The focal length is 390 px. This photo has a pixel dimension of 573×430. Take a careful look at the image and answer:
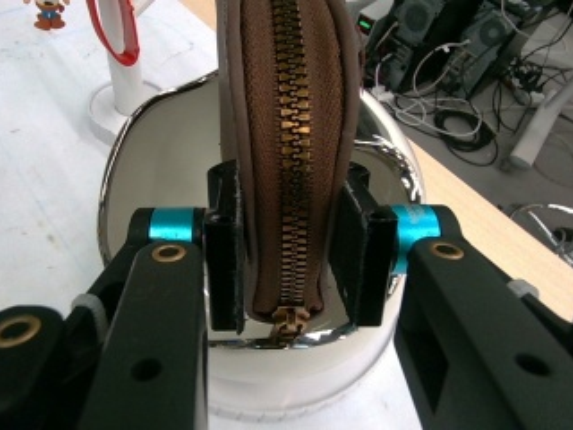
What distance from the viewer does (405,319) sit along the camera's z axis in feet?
0.276

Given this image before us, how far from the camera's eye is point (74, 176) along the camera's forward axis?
23.8cm

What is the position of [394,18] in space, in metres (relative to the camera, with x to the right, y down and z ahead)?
(0.360, -0.658, 1.334)

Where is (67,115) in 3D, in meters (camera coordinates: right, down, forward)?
(-0.157, -0.071, 0.265)

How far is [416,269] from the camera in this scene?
78mm

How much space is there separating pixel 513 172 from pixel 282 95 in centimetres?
145.0

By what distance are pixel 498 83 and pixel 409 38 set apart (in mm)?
515

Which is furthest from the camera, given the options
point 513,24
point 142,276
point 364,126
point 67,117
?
point 513,24

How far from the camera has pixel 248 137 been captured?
0.092 m

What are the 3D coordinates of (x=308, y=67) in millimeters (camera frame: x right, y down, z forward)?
(5, -34, 89)

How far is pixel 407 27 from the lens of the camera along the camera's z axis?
4.317ft

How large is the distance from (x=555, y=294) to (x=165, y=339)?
1.023 ft

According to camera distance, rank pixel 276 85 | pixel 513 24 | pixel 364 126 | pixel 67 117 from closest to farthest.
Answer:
pixel 276 85 → pixel 364 126 → pixel 67 117 → pixel 513 24

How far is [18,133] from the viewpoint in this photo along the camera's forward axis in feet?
0.813

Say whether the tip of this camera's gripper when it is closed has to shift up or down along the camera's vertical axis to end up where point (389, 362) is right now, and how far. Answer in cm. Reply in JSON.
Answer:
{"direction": "down", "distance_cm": 7.3}

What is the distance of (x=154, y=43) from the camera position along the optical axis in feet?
1.091

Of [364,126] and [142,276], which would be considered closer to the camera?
[142,276]

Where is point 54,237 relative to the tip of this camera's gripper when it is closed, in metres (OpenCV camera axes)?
(-0.132, 0.006, 0.100)

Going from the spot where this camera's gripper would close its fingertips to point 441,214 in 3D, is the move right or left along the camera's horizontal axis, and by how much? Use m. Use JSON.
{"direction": "right", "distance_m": 0.037}

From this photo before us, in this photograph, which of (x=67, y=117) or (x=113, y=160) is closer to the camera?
(x=113, y=160)

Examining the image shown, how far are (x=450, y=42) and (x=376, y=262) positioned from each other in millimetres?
1536

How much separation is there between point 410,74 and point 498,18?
0.295m

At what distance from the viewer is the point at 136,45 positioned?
0.226 m

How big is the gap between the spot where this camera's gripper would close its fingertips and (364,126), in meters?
0.056

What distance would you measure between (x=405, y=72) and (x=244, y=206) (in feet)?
4.746

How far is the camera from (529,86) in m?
1.576
